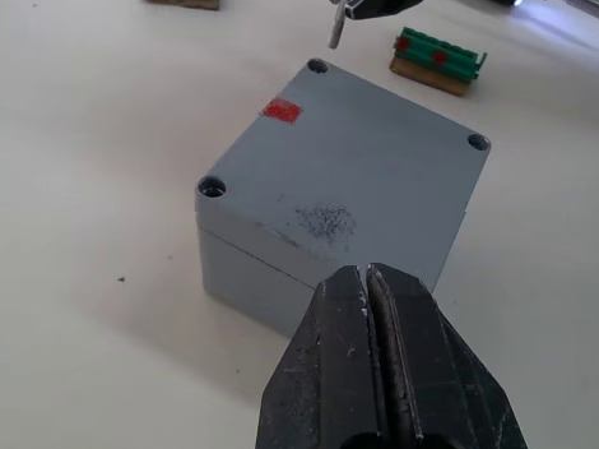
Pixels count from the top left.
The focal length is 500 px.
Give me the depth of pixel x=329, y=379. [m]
0.06m
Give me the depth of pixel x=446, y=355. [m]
0.07m
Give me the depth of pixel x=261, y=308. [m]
0.17m
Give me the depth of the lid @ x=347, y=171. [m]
0.15m
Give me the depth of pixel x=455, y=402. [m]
0.06m
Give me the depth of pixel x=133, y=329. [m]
0.18m
